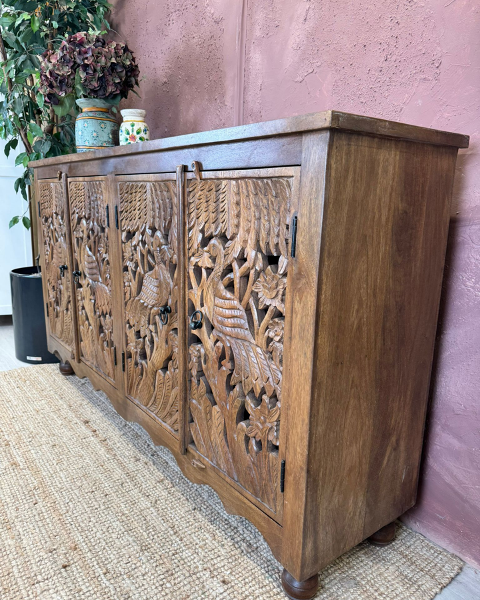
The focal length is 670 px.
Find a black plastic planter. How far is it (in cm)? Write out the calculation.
Location: (29, 317)
Endpoints: (23, 267), (35, 363)
Size in pixels = sqrt((35 - 23)**2 + (363 - 267)**2) = 97 px
True size ~ 41.1 cm
Distance from the camera = focal length * true size / size in pixels = 670 * 41.1 / 97 = 283.9 cm
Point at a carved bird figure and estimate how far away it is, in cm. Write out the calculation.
Location: (237, 332)
Endpoints: (207, 247), (268, 395)
Size in pixels = sqrt((268 - 207)**2 + (395 - 247)**2) = 160 px
True size ~ 36.3 cm
Distance from the camera = focal length * true size / size in pixels = 670 * 36.3 / 160 = 152.0 cm
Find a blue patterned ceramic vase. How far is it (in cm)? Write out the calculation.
Location: (95, 125)
Endpoints: (93, 98), (97, 149)
Size in pixels = sqrt((97 - 93)**2 + (149 - 98)**2) = 51 px
True size ~ 17.4 cm
Distance from the camera = focal length * true size / size in pixels = 670 * 17.4 / 51 = 228.6 cm
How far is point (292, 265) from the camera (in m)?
1.354
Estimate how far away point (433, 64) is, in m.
1.554
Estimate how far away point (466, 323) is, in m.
1.581
